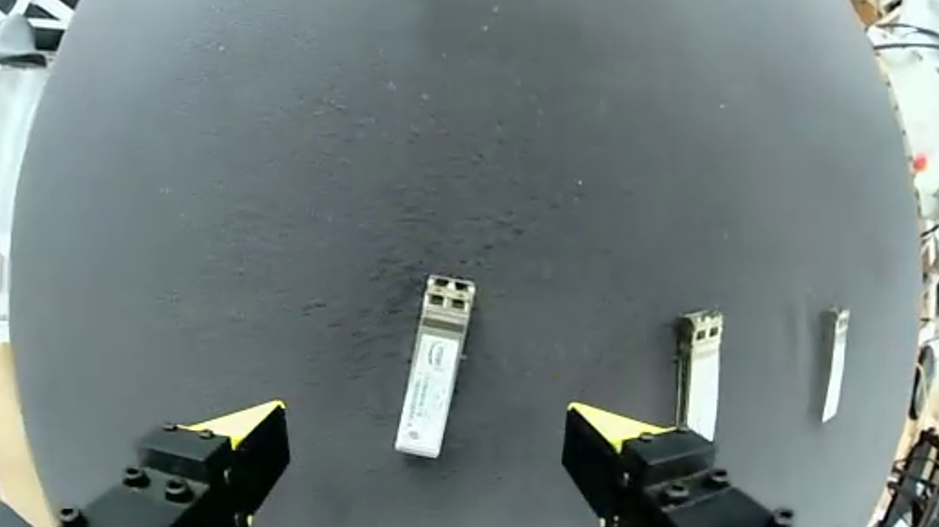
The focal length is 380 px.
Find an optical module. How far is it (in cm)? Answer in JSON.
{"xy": [438, 367], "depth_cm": 11.2}
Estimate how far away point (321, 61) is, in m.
0.13
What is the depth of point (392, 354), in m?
0.12
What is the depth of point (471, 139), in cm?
11.9
